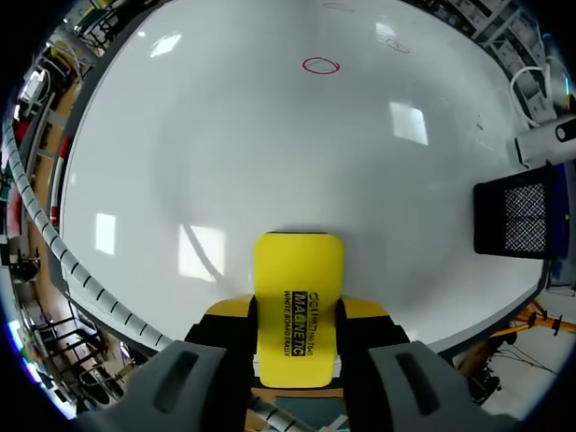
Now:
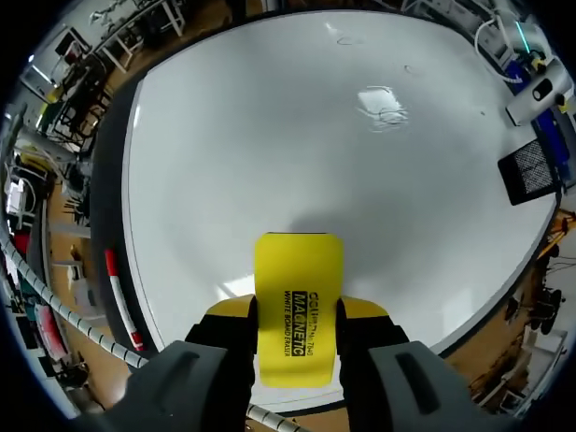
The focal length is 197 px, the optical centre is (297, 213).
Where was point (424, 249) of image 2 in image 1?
[267, 222]
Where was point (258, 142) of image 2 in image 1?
[177, 68]
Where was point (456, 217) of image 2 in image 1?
[350, 208]
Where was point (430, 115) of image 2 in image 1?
[384, 82]
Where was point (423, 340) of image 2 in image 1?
hidden
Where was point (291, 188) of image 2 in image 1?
[171, 108]
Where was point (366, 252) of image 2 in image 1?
[193, 188]
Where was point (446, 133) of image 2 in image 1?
[398, 107]
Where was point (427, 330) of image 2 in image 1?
hidden
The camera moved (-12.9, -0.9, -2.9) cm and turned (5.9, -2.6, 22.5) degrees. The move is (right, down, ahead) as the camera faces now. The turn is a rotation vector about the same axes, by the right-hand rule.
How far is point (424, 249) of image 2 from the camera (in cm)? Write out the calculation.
In image 1: (267, 222)
Lens distortion: too large to triangulate
Depth ≈ 15.8 cm
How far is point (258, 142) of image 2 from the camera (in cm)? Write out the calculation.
In image 1: (177, 68)
Lens distortion: too large to triangulate
Depth ≈ 18.6 cm
